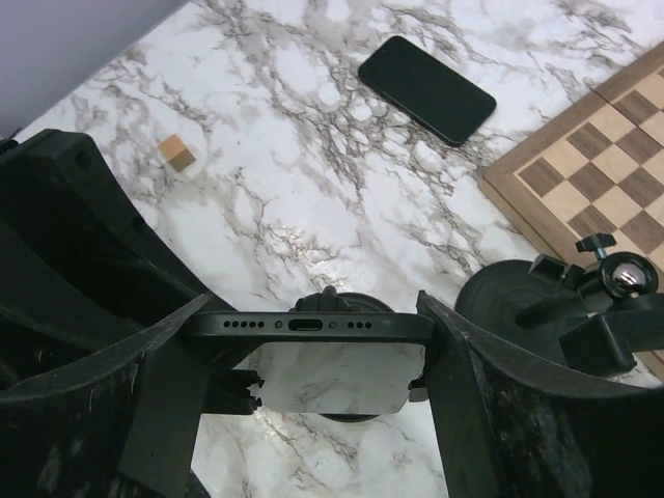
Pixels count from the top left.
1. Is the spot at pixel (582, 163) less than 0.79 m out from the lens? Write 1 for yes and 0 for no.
1
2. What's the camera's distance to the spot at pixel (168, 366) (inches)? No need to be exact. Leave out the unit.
4
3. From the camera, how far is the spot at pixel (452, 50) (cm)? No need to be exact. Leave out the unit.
46
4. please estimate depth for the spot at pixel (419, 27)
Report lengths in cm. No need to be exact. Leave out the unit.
47
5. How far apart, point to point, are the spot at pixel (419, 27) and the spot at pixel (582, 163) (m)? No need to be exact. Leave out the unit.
0.24
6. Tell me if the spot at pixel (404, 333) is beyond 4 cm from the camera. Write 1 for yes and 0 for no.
1
